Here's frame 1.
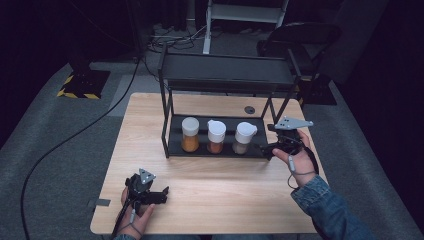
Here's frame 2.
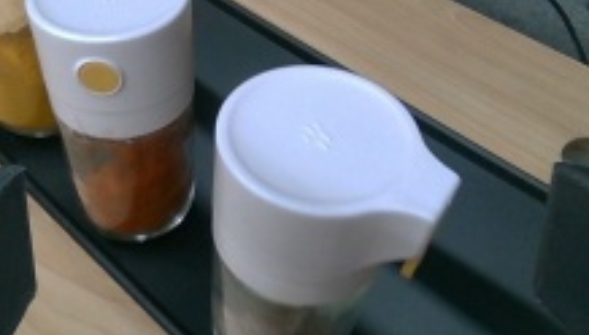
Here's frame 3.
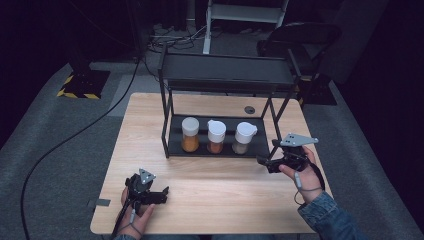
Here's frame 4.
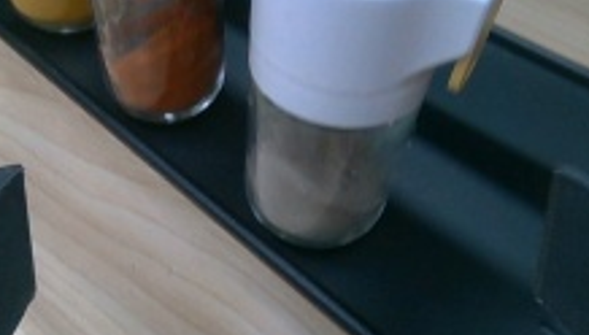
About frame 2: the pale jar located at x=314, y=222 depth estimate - 0.16 metres
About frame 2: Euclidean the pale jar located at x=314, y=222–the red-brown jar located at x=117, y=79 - 0.09 metres
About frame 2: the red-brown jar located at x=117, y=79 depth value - 0.20 metres
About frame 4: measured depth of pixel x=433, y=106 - 0.31 metres
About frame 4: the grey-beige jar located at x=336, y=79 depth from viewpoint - 0.17 metres
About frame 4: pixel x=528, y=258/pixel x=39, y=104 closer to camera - Pixel x=528, y=258
